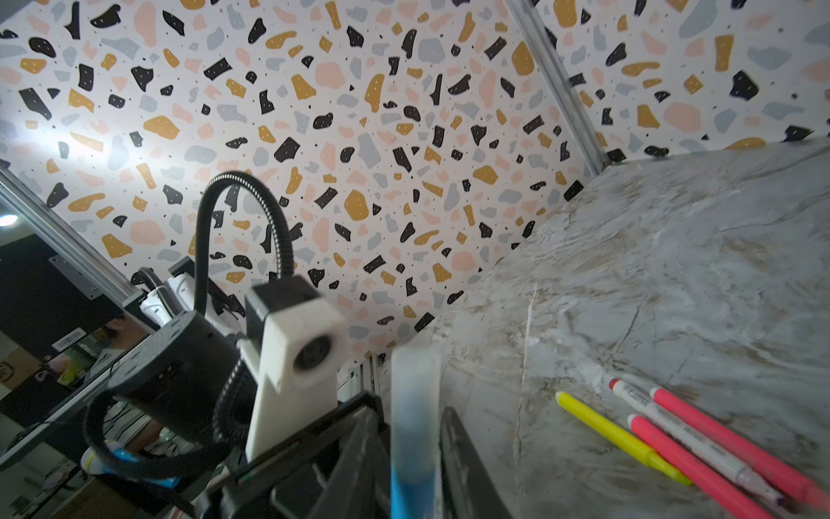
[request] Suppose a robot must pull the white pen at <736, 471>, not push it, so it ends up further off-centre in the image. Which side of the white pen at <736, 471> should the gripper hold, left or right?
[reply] right
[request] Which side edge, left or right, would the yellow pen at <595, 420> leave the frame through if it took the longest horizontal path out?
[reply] left
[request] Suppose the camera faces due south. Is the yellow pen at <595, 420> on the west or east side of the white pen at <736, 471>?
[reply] east
